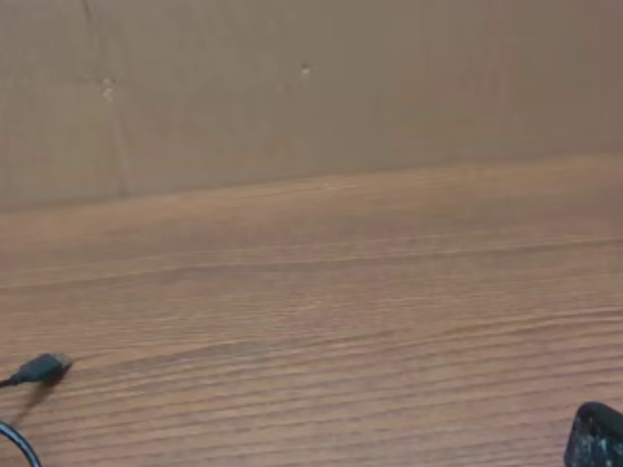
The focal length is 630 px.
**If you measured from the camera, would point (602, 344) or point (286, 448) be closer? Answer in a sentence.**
Point (286, 448) is closest.

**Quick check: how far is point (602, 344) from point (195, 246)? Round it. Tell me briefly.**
About 32 cm.

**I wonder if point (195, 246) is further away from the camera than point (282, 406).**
yes

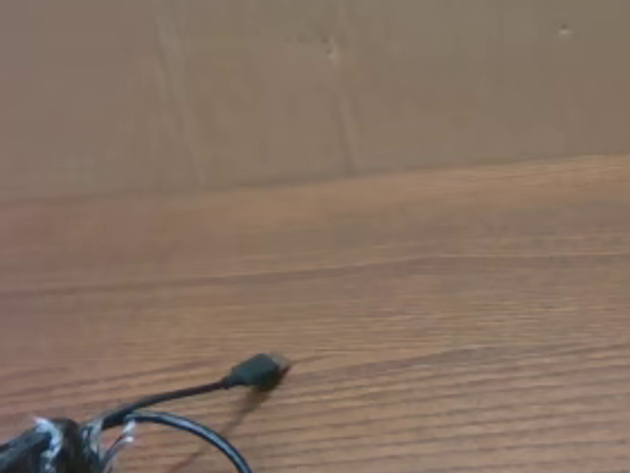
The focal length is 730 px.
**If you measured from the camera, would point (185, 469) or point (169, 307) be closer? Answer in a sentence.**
Point (185, 469) is closest.

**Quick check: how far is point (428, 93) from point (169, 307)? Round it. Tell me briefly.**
About 27 cm.

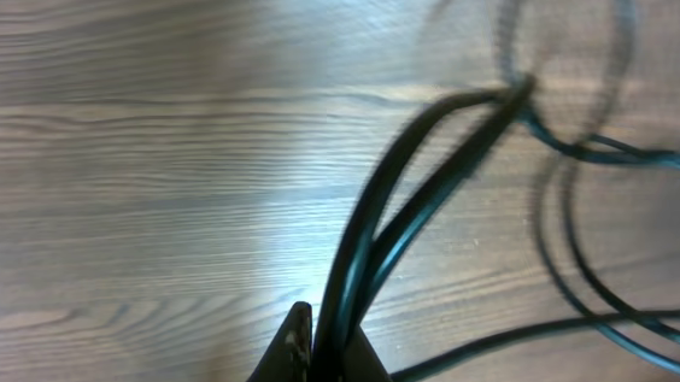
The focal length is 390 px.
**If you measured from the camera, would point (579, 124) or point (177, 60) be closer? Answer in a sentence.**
Point (177, 60) is closest.

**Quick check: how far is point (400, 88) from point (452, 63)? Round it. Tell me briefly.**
About 4 cm.

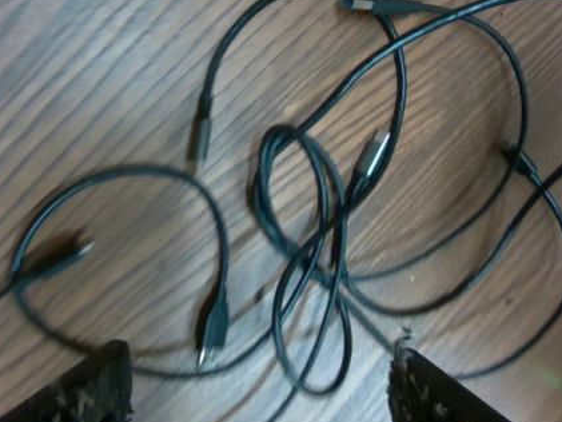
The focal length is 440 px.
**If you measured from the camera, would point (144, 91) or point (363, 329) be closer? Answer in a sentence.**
Point (144, 91) is closest.

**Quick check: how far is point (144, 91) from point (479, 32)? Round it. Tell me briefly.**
About 21 cm.

